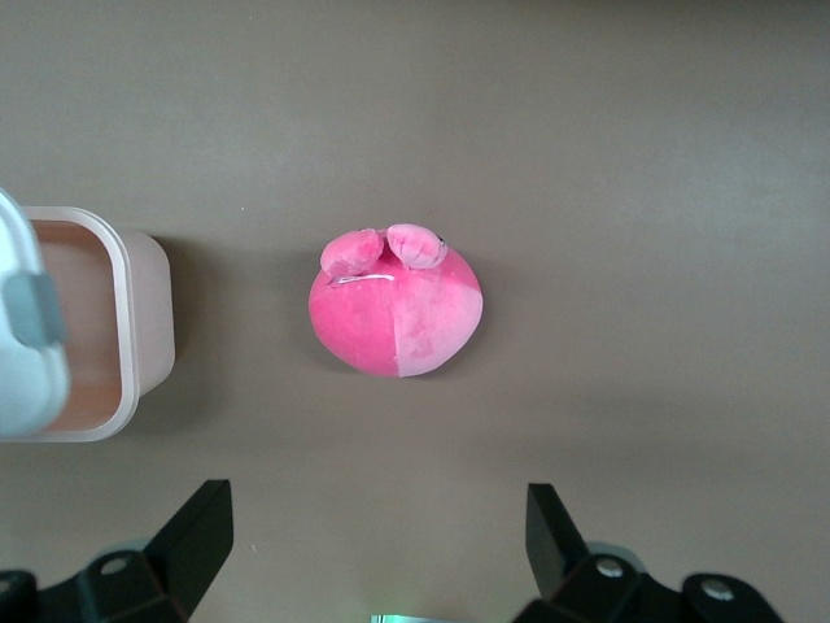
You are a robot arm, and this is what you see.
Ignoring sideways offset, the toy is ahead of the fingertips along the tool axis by 0.325 meters.
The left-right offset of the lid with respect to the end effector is 0.308 meters to the left.
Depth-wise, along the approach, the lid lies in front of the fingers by 0.254 meters.
